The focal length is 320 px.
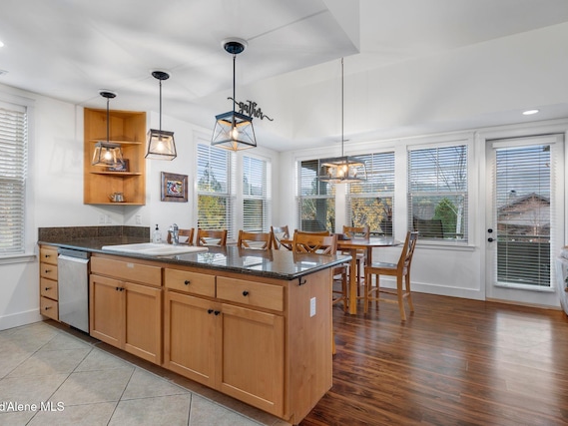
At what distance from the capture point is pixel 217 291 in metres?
2.02

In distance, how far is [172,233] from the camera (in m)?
3.49

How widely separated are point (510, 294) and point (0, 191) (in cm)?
632

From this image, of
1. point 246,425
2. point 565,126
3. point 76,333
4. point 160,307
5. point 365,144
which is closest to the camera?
point 246,425

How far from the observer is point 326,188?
6080 mm

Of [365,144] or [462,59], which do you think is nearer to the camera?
[462,59]

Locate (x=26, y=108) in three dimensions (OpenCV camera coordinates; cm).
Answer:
(-276, -112, 345)

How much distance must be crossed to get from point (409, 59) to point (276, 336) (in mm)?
4186

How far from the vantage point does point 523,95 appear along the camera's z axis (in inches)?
151

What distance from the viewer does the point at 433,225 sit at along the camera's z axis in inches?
200

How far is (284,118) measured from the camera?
537 cm

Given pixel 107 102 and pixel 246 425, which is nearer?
pixel 246 425

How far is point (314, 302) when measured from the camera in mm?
2018

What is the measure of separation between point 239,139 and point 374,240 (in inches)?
97.7

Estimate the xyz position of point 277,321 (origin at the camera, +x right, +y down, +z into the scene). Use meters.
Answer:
(-0.04, 0.59, 1.77)

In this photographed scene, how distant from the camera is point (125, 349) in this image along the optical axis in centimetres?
260

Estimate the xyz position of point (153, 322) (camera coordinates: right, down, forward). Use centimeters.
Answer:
(-96, 81, 238)

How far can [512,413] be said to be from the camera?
198 cm

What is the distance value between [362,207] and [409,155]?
1.14 meters

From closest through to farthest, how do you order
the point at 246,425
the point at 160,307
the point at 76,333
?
1. the point at 246,425
2. the point at 160,307
3. the point at 76,333

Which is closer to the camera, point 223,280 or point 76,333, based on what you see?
point 223,280

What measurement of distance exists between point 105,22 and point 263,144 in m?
3.69

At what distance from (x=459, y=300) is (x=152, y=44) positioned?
4781mm
